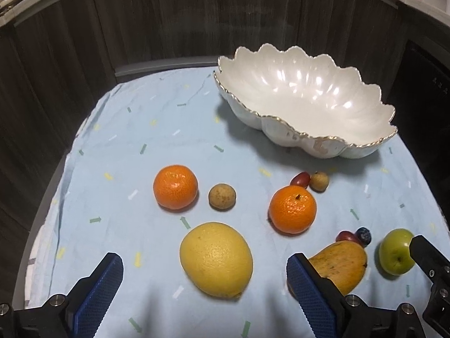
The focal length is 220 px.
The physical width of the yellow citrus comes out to 6 cm.
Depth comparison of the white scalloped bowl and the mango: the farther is the white scalloped bowl.
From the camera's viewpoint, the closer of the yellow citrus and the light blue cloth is the yellow citrus.
